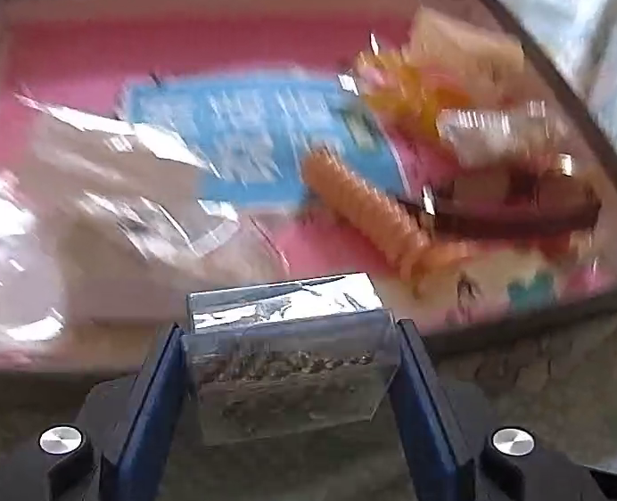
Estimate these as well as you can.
Q1. what is distance of the spot at (85, 266) to the camera
(in m) A rough figure will do.
A1. 0.16 m

Q2. What distance is the spot at (95, 235) from the camera at? (in m) A rough figure will do.
A2. 0.16 m

Q3. Compared with the spot at (513, 460), is the spot at (300, 49) farther from the camera? Yes or no?
A3. yes

Q4. The spot at (484, 442) is it farther from camera than the spot at (410, 367)? Yes or no?
A4. no

Q5. Let me know the depth of the spot at (510, 166). (in m) A rough figure will do.
A5. 0.24 m

Q6. how far is the spot at (300, 49) from the spot at (410, 367) in real life
(in m) A rough figure will do.
A6. 0.23 m

Q7. Can you estimate how far the spot at (95, 235) is from the spot at (510, 166)? (in m) A rough figure will do.
A7. 0.18 m

